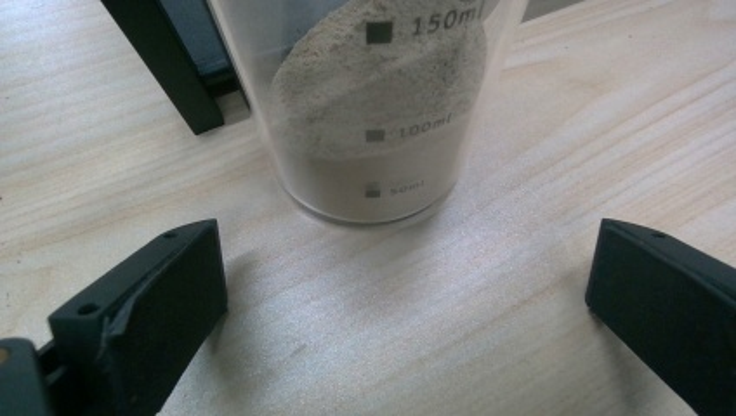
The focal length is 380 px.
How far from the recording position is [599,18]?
148mm

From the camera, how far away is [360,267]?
4.03 inches

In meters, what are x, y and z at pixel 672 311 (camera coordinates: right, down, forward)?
(0.053, 0.018, 0.066)

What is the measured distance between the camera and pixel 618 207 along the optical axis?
11.0 centimetres

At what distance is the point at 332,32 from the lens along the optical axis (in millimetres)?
49

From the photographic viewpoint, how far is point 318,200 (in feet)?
0.313

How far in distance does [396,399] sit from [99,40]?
16.2cm

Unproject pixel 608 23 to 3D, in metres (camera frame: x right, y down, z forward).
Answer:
(0.094, -0.073, 0.147)

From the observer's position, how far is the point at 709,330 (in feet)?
0.197

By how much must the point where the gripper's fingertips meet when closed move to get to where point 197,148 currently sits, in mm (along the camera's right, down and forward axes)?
(-64, -27, 6)

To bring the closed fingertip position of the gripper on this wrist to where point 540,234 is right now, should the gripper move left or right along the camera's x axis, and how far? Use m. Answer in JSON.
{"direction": "right", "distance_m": 0.039}

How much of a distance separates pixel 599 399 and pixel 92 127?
16.5 centimetres

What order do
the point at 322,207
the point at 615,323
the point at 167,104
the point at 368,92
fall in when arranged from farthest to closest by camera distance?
1. the point at 167,104
2. the point at 322,207
3. the point at 615,323
4. the point at 368,92

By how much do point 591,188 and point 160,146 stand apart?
13.4cm

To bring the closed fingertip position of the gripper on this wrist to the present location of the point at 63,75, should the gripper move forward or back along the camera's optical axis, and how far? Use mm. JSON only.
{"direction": "forward", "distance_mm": 19}

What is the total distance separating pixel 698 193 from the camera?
0.112 metres

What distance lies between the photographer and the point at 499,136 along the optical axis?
0.122 m

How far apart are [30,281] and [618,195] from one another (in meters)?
0.168

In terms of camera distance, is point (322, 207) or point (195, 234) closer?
point (195, 234)

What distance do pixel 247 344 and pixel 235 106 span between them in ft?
0.254

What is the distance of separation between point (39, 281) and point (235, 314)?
0.180ft

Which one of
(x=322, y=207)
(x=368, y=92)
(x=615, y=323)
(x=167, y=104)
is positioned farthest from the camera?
(x=167, y=104)

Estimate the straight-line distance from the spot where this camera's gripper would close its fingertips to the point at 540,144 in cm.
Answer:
5.4

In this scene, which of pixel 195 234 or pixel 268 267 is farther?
pixel 268 267

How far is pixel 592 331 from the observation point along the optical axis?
9.5 centimetres

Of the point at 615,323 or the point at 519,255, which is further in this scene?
the point at 519,255

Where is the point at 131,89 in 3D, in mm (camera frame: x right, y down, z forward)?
(-83, -42, 130)
